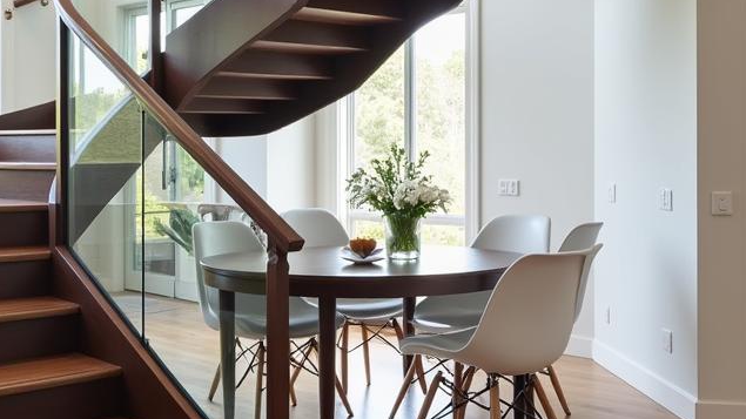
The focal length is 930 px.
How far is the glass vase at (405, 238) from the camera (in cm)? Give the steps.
Edges: (402, 213), (402, 263)
True size: about 21.8 cm
Size in the image = 263 - 213 = 50 px
Distance = focal length * true size / size in the image = 930 * 21.8 / 50 = 405.5 cm
